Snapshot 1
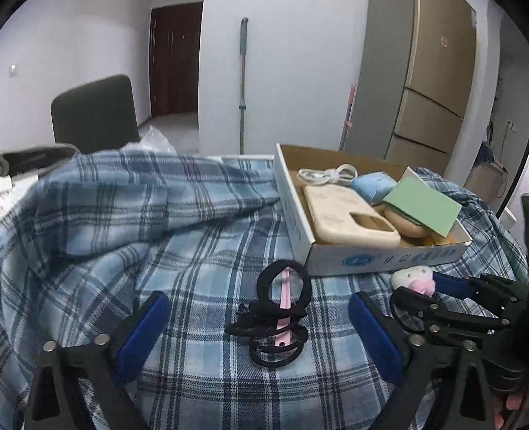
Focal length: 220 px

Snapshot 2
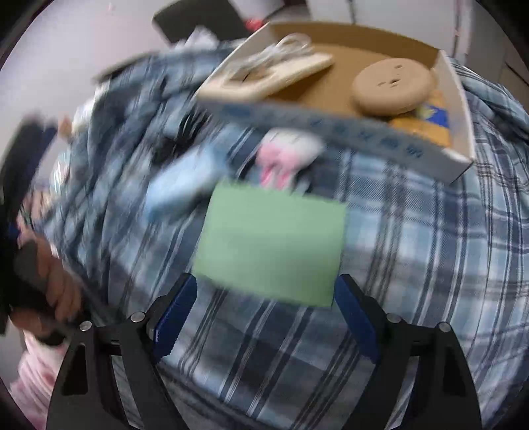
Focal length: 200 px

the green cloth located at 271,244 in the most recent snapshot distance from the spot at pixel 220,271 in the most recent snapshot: 3.8 centimetres.
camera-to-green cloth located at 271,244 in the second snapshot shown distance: 12.3 centimetres.
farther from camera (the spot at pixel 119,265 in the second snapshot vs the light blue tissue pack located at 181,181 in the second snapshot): The spot at pixel 119,265 in the second snapshot.
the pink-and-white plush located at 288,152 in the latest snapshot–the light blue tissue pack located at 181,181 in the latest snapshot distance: 8.1 centimetres.
